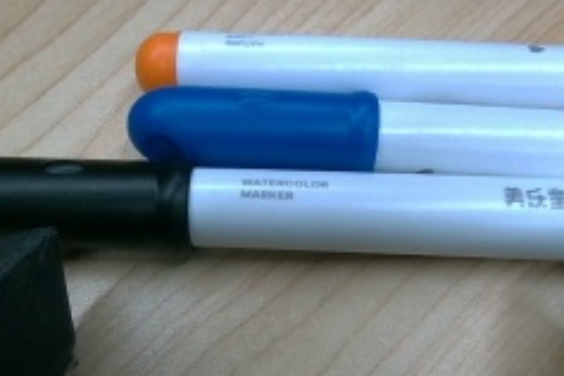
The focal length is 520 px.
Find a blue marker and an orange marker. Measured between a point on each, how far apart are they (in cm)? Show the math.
Blue marker: at (443, 139), depth: about 9.6 cm
Orange marker: at (470, 72), depth: about 10.2 cm
Offset across the image: about 1.6 cm
Depth offset = 10.2 - 9.6 = 0.6 cm
Distance = sqrt(offset across the image^2 + depth offset^2) = sqrt(1.6^2 + 0.6^2) = 1.7 cm
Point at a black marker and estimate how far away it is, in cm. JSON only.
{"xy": [315, 210], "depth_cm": 8.9}
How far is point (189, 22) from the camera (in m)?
0.125
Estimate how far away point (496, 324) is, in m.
0.098
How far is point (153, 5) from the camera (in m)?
0.127
